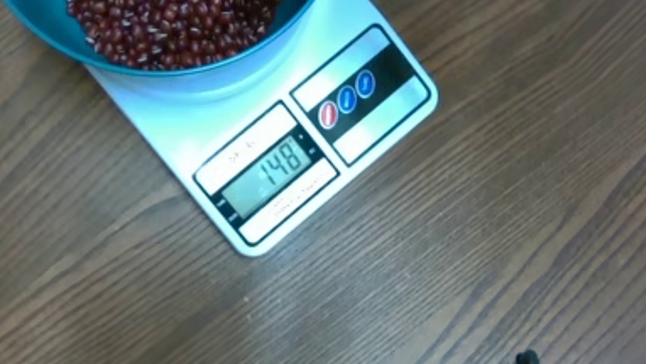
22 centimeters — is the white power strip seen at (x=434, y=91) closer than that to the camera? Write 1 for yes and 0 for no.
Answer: no white power strip in view
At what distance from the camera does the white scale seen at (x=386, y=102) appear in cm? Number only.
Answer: 33.2
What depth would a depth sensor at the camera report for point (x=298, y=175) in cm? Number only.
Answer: 31.8
